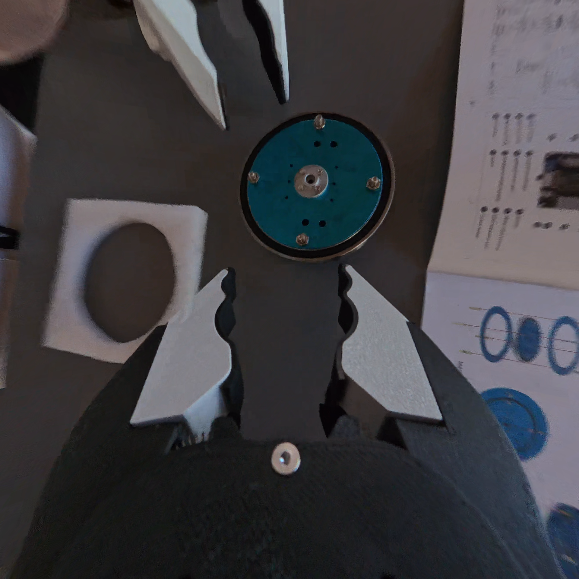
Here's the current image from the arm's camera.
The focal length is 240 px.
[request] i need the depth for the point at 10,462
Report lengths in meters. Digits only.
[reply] 0.200
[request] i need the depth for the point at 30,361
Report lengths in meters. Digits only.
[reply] 0.204
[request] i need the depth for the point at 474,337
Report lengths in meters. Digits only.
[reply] 0.143
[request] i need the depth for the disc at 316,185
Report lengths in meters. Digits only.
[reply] 0.143
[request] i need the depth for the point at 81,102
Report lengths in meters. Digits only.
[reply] 0.216
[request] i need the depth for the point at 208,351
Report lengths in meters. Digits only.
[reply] 0.080
